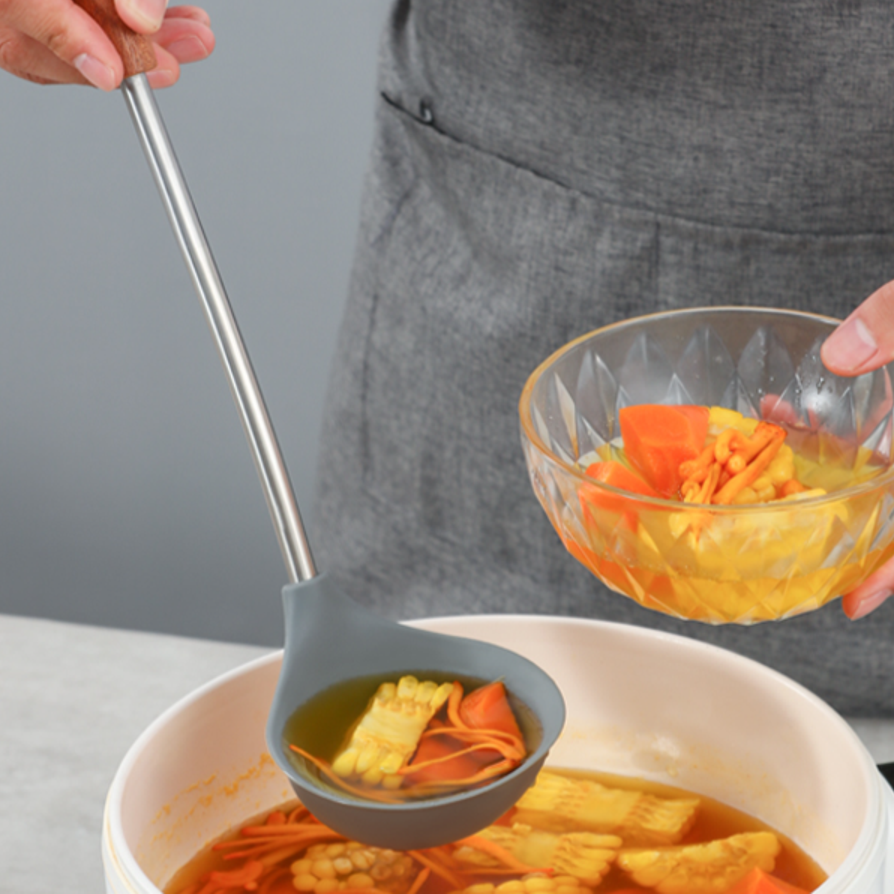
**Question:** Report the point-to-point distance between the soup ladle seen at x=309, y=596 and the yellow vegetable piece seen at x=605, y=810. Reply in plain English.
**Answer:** About 11.0 cm, straight-line.

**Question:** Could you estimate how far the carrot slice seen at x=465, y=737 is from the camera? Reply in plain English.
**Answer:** 63.0 cm from the camera.

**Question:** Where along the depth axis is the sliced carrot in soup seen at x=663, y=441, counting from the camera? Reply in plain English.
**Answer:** About 66.4 cm from the camera.

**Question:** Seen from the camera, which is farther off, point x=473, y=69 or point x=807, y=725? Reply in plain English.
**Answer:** Point x=473, y=69 is farther.

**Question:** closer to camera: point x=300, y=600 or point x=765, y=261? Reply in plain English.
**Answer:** It's point x=300, y=600.

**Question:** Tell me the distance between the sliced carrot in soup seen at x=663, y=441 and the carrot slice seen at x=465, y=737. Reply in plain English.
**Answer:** Looks like 10.5 cm.

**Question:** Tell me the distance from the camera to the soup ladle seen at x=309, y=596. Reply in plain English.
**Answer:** 64.1 cm from the camera.

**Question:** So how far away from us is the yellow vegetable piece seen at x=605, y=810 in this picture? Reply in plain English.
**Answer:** It's about 66.3 cm away.

